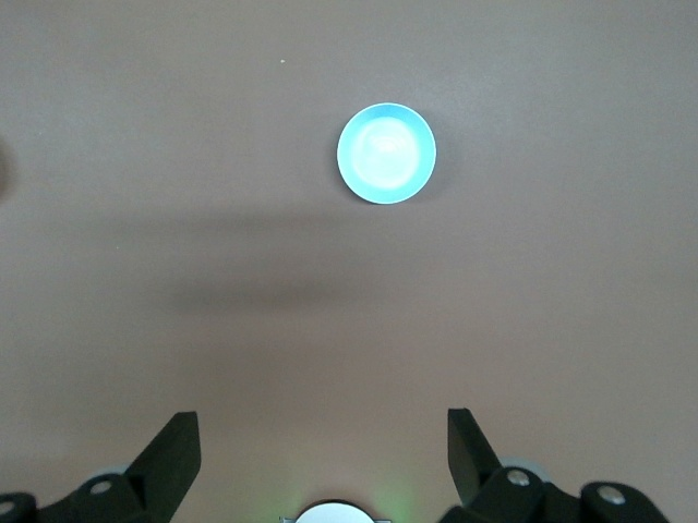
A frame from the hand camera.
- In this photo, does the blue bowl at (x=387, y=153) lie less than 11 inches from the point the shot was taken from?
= no
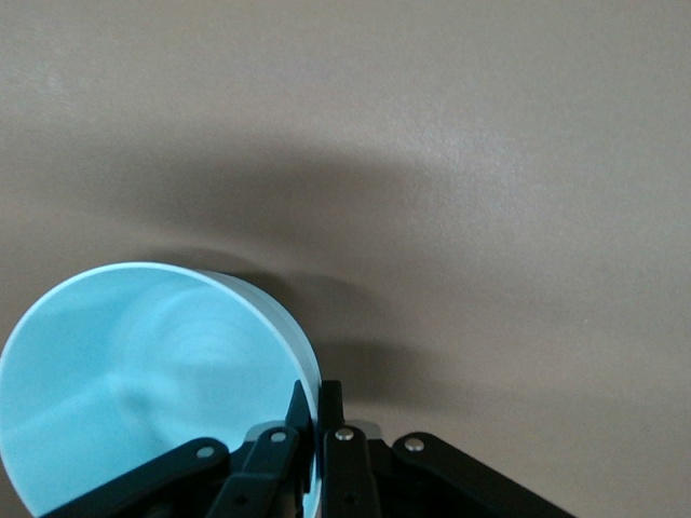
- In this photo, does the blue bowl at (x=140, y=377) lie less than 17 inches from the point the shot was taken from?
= yes
